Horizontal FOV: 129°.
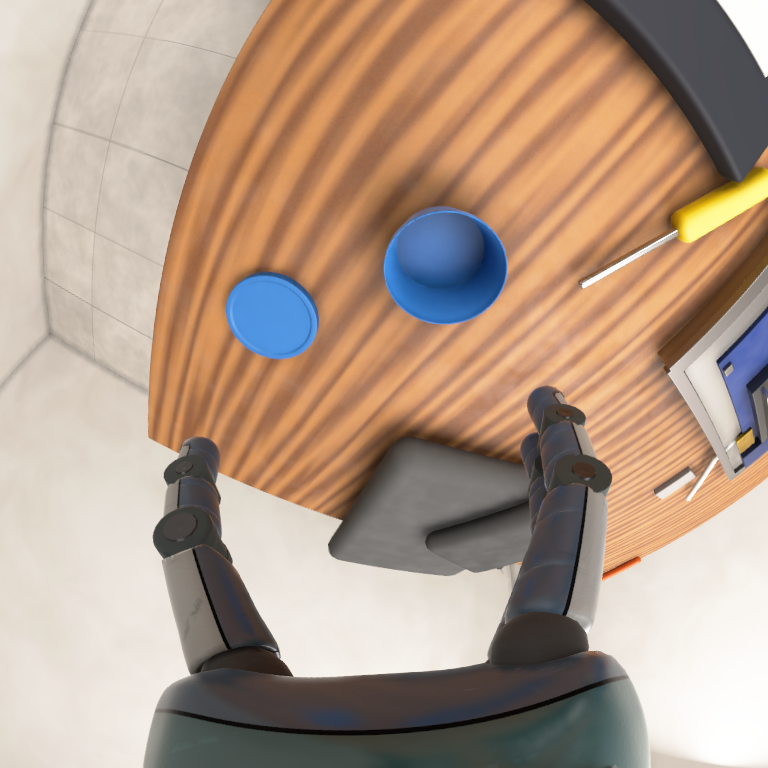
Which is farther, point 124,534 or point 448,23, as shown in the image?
point 124,534

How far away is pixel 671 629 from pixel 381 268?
205.5 centimetres

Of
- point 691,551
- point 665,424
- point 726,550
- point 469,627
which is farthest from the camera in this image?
point 469,627

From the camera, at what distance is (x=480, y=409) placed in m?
0.384

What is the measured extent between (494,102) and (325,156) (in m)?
0.133

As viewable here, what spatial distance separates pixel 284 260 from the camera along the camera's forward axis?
27.7cm

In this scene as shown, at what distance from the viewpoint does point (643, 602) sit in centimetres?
117.3

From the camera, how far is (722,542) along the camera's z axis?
0.944 metres

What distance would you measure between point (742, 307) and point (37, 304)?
2386 mm

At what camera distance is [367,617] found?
143.2 cm

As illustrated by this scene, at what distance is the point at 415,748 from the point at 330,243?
0.293m

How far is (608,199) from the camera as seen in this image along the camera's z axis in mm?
213

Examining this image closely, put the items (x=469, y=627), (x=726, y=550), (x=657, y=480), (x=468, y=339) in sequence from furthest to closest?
(x=469, y=627) → (x=726, y=550) → (x=657, y=480) → (x=468, y=339)

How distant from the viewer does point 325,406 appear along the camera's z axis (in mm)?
396

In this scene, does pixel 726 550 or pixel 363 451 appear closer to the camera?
pixel 363 451

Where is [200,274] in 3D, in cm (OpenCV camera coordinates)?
(-17.8, -10.6, 28.6)

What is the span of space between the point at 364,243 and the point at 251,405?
0.249 meters

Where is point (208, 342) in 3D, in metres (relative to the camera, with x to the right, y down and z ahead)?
(-0.194, -0.046, 0.342)

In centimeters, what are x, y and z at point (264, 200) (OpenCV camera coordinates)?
(-9.8, -15.0, 24.0)

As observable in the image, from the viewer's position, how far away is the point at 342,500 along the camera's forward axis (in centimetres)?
54.7

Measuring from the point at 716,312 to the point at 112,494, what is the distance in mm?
1889

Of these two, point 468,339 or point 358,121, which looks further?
point 468,339

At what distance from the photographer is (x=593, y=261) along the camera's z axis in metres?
0.253
